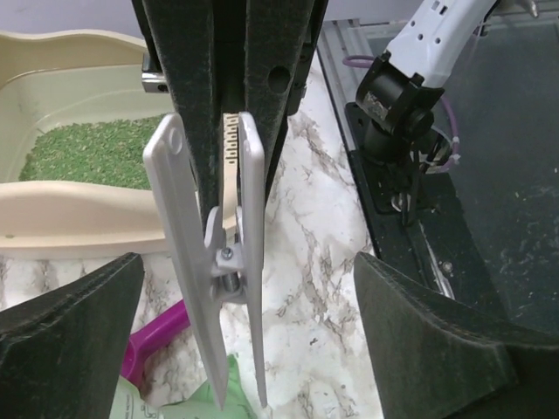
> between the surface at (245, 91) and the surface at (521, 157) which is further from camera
The surface at (521, 157).
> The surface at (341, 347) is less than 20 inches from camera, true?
Yes.
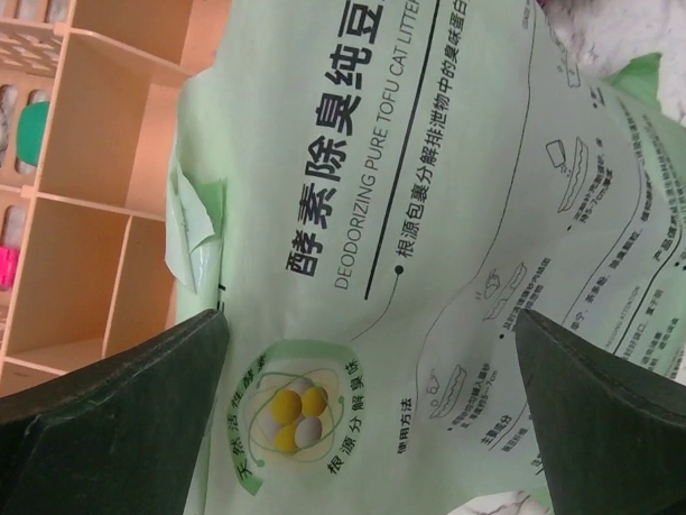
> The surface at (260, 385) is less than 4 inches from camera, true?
No.
